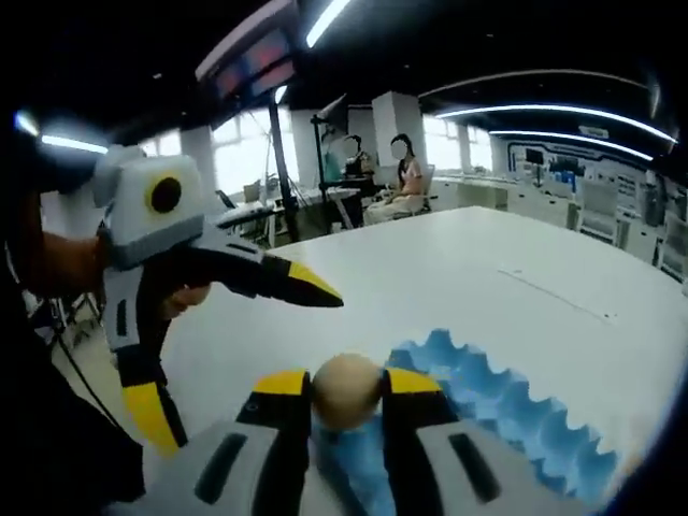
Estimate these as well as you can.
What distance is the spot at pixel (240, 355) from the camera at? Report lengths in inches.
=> 9.0 inches
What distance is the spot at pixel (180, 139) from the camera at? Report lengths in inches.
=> 111.9 inches
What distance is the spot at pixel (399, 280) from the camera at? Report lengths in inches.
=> 14.3 inches
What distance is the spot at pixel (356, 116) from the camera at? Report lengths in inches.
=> 161.4 inches
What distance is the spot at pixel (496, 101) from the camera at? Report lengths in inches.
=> 117.3 inches
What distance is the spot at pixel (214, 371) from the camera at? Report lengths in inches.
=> 8.0 inches
